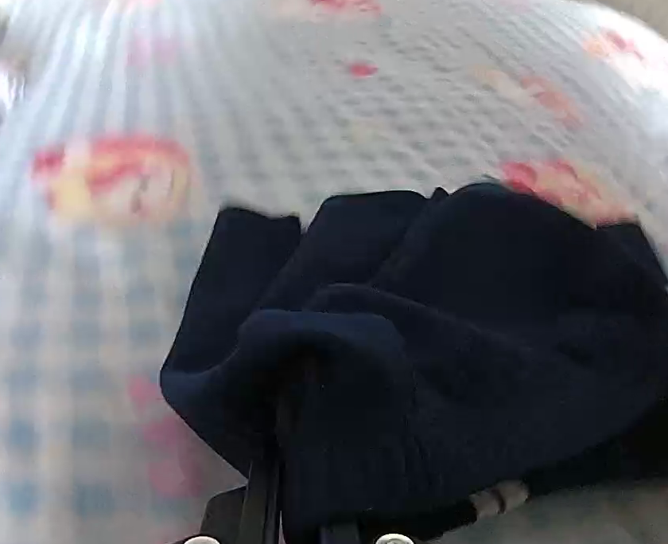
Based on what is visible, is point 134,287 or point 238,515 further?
point 134,287

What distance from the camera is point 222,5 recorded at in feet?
2.194

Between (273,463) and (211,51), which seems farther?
(211,51)

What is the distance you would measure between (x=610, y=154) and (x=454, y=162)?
24.5cm

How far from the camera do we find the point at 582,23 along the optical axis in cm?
74.0

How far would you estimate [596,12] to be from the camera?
780mm

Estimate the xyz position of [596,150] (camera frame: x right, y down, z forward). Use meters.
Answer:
(0.297, -0.142, 0.488)

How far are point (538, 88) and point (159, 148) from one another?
50.0cm

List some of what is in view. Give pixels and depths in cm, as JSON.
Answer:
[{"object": "bedspread", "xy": [272, 60], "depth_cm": 51.6}]

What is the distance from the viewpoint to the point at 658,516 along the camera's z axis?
190 millimetres

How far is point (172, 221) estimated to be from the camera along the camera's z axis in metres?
0.292

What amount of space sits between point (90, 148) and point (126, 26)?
0.355 meters

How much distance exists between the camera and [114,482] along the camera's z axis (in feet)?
0.544

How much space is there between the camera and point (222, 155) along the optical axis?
1.163 feet

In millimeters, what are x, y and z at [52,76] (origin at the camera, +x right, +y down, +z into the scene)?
(-307, -229, 454)

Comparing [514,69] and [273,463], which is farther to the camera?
[514,69]

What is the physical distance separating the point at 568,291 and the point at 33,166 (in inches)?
14.67

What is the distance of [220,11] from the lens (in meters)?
0.649
